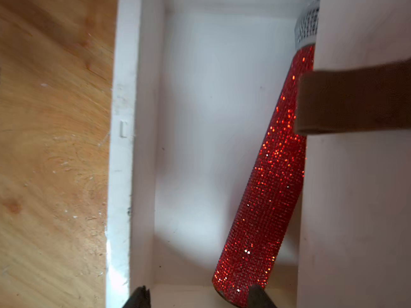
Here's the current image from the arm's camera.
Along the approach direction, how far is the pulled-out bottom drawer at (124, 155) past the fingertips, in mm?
Moving straight along its axis, the tool tip reaches the level of the pulled-out bottom drawer at (124, 155) after 52 millimetres.

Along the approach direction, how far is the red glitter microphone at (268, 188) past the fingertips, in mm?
Moving straight along its axis, the tool tip reaches the level of the red glitter microphone at (268, 188) after 73 millimetres.

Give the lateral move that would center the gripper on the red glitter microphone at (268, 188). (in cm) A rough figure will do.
I need to move sideways to line up with the red glitter microphone at (268, 188), and the move is 5 centimetres right.

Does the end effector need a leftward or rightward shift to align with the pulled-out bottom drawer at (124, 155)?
To bring the tool in line with the pulled-out bottom drawer at (124, 155), nudge it left.

